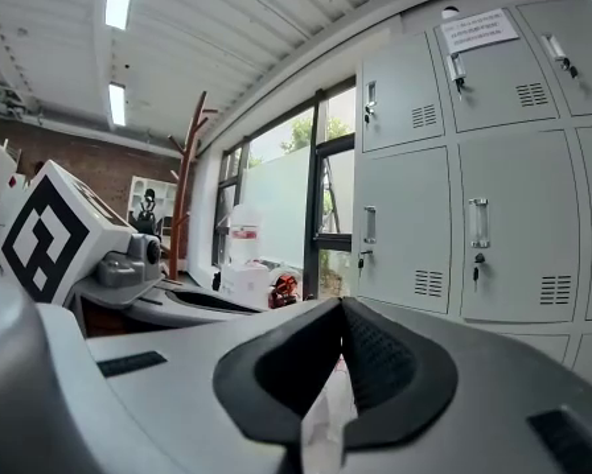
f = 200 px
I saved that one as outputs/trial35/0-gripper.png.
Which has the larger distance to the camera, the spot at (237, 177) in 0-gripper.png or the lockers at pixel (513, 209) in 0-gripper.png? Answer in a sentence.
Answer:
The more distant is the spot at (237, 177) in 0-gripper.png.
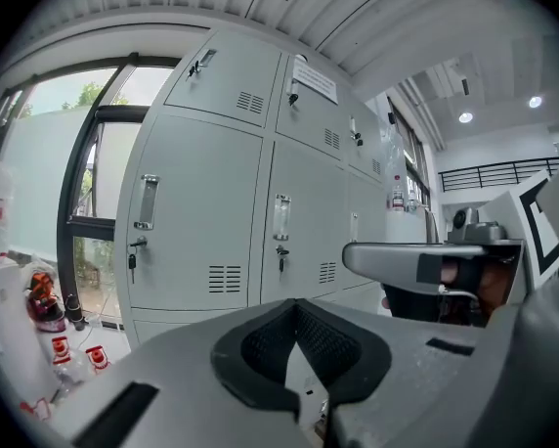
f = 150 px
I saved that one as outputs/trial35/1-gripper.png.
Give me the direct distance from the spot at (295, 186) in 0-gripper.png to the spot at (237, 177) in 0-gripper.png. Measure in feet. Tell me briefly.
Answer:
Approximately 5.2 feet.
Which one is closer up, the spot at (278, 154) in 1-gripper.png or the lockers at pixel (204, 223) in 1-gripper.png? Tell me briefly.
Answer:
The lockers at pixel (204, 223) in 1-gripper.png.
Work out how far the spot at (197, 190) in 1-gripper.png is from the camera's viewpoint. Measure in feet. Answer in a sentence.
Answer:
It's 0.9 feet away.
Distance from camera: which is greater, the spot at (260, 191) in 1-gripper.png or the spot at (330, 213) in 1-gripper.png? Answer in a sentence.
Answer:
That's the spot at (330, 213) in 1-gripper.png.
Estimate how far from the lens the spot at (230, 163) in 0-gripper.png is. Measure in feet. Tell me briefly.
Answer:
11.9 feet, roughly.
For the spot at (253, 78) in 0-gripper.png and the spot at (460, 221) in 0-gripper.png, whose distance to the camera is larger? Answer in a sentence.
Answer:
That would be the spot at (253, 78) in 0-gripper.png.
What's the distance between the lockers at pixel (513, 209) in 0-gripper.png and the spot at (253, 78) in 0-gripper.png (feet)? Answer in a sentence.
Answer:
They're about 9.1 feet apart.
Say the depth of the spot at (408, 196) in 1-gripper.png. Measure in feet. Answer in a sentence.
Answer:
It's 2.5 feet away.
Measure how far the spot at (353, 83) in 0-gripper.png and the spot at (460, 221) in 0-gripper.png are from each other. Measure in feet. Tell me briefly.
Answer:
Estimated: 5.8 feet.
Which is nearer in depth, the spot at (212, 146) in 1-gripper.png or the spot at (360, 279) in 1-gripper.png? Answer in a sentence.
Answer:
I'd say the spot at (212, 146) in 1-gripper.png.
